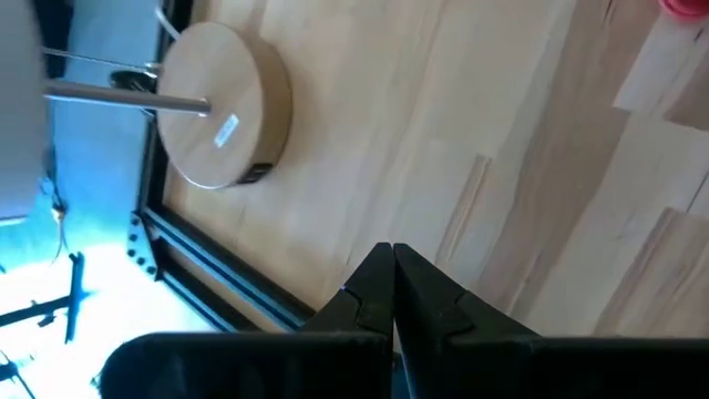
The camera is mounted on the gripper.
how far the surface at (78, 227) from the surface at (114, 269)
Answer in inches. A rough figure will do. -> About 18 in.
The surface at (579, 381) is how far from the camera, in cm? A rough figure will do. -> About 4 cm.
